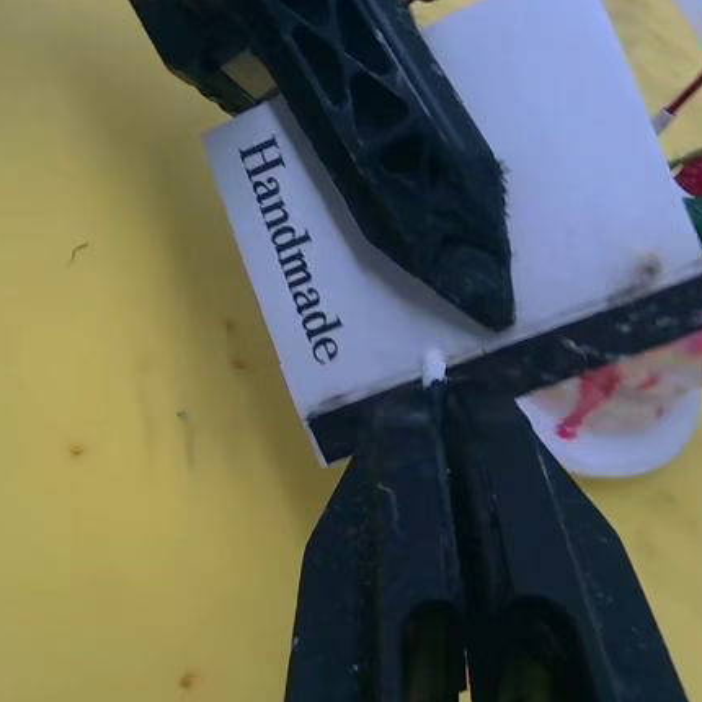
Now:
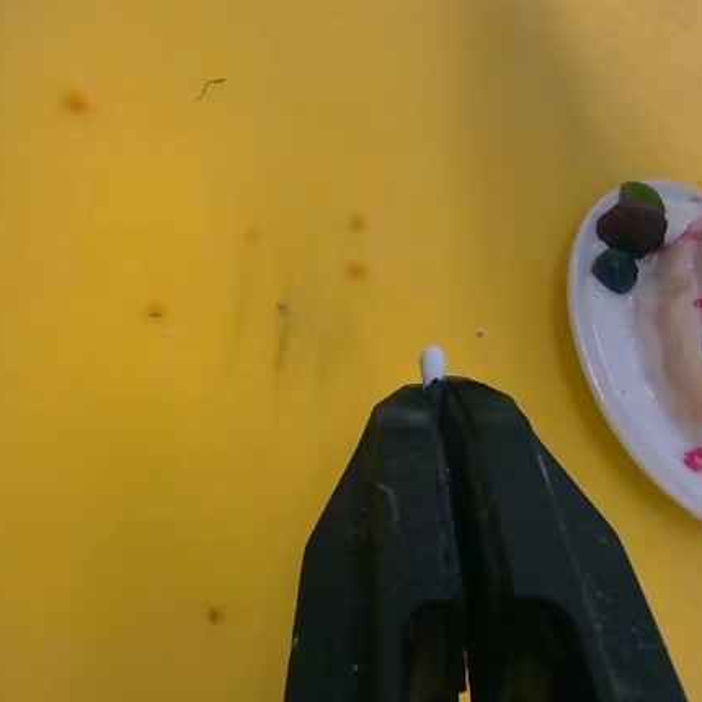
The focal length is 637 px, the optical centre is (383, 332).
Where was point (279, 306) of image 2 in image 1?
[179, 414]
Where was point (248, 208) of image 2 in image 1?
[134, 342]
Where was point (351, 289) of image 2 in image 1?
[237, 381]
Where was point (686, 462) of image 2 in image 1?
[560, 434]
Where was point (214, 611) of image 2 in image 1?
[185, 677]
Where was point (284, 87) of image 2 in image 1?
[141, 234]
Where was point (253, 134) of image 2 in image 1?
[123, 281]
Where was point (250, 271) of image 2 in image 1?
[148, 393]
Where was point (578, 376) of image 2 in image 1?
hidden
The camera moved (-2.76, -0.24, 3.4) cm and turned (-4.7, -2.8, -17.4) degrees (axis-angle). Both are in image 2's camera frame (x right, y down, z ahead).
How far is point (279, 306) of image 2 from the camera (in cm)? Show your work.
Match in image 1: (179, 414)
Lens distortion: small
Without the rotation = (179, 414) rotated by (4.7, 2.8, 17.4) degrees = (206, 303)
Parallax in x = 206 - 279 = -73 px
Pixels from centre = 206 - 383 = -177 px
Depth = (focal length * move right - pixels from centre * move ahead) / parallax = (637 * (-2.76) - (-177) * 3.4) / (-73) = (-1758.12 - (-601.8)) / (-73) = -1156.32 / (-73) = 15.8 cm
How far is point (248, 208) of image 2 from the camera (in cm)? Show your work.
Match in image 1: (134, 342)
Lens distortion: small
Without the rotation = (134, 342) rotated by (4.7, 2.8, 17.4) degrees = (183, 221)
Parallax in x = 183 - 248 = -65 px
Pixels from centre = 183 - 383 = -200 px
Depth = (focal length * move right - pixels from centre * move ahead) / parallax = (637 * (-2.76) - (-200) * 3.4) / (-65) = (-1758.12 - (-680)) / (-65) = -1078.12 / (-65) = 16.6 cm
